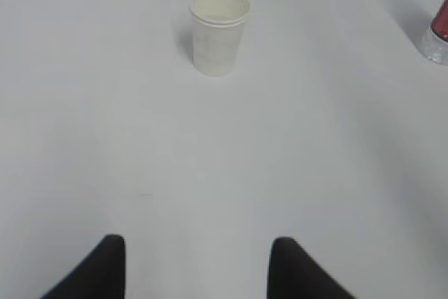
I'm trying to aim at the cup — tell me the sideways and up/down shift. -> 2.6cm right / 4.7cm up.
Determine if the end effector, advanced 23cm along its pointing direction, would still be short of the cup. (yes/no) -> Yes.
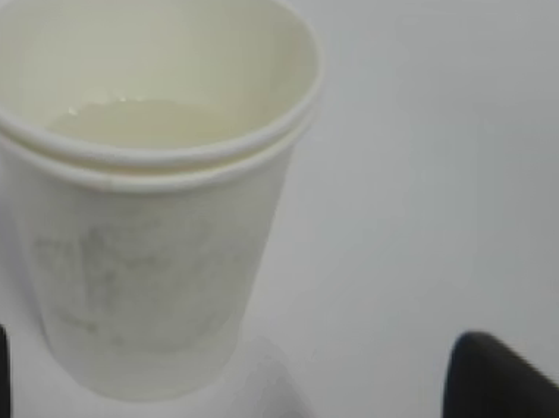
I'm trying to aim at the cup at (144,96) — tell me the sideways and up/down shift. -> 2.3cm left / 2.4cm up.
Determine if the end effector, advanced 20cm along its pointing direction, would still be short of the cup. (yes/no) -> No.
